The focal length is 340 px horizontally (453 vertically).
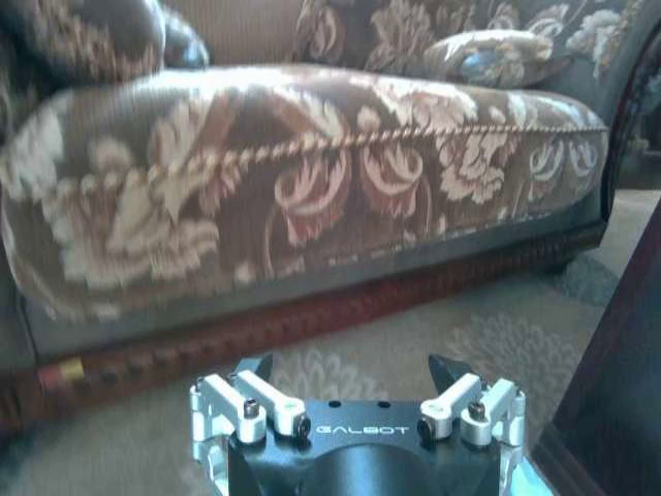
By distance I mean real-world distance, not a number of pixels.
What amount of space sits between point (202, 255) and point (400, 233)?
35.3 cm

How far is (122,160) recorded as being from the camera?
424 millimetres

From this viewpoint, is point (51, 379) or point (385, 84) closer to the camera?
point (51, 379)

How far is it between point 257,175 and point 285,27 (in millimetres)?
906

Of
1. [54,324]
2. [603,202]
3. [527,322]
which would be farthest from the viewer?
[603,202]

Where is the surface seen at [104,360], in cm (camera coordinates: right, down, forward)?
(-39.2, 13.8, 56.6)

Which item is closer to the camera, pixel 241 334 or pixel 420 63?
pixel 241 334

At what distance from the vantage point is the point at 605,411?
591 millimetres

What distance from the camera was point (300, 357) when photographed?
2.696ft

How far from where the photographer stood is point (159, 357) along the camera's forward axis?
1.991 feet

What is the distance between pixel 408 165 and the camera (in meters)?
0.614

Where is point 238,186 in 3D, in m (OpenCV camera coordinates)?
(-0.142, -0.071, 0.488)

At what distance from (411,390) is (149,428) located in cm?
56.2

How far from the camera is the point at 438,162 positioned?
64.5 cm

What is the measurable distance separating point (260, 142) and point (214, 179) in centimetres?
7.9

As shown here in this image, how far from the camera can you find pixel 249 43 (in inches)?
46.90

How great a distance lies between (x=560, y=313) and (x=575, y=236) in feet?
0.739

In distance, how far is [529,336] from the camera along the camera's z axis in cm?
98.3

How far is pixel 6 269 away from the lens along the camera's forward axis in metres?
0.451

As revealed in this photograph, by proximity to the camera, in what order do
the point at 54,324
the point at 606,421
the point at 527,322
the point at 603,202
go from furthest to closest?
the point at 603,202, the point at 527,322, the point at 606,421, the point at 54,324

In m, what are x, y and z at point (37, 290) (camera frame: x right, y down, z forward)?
(-0.377, 0.037, 0.421)

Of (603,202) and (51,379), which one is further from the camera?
(603,202)

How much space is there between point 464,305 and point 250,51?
3.210ft
